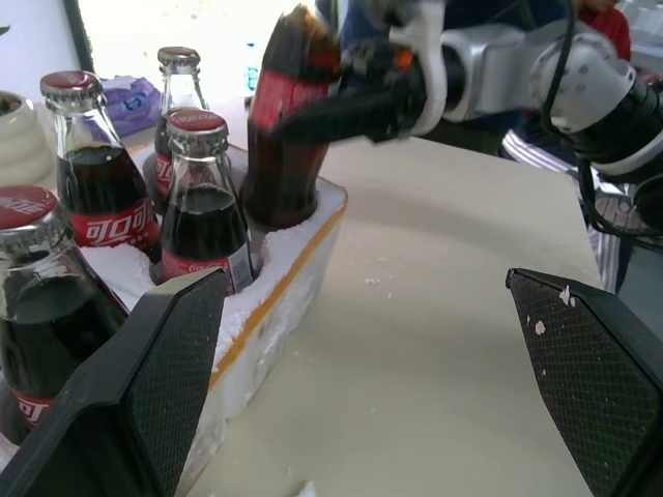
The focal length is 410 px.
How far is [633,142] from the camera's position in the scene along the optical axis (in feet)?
0.911

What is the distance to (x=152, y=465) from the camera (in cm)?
6.2

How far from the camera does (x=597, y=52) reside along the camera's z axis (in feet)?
0.836

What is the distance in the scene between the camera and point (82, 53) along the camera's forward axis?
0.866 metres

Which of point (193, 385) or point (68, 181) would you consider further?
point (68, 181)

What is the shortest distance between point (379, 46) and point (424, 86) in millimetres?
38

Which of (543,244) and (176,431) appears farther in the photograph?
(543,244)

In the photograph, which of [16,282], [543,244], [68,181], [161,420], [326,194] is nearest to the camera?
[161,420]

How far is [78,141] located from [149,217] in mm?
58

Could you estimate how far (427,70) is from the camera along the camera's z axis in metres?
0.245

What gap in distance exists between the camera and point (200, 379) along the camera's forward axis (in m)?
0.082

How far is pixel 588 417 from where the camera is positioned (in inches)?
2.80

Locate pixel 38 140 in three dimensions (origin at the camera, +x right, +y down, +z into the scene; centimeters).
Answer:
(-30.7, -11.7, 42.3)

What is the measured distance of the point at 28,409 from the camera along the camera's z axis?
0.505 ft

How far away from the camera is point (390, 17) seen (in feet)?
0.799

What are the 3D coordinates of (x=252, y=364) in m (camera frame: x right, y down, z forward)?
(-0.049, 0.071, 0.252)

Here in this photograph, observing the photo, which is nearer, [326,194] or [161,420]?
[161,420]

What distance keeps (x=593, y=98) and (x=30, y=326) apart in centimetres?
32.9

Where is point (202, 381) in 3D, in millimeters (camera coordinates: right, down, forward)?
(-26, 27, 83)

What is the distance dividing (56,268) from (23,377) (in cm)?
4.4

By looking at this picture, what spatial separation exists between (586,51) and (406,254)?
0.229 m

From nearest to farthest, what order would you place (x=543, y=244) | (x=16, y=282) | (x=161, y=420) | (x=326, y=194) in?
(x=161, y=420) → (x=16, y=282) → (x=326, y=194) → (x=543, y=244)
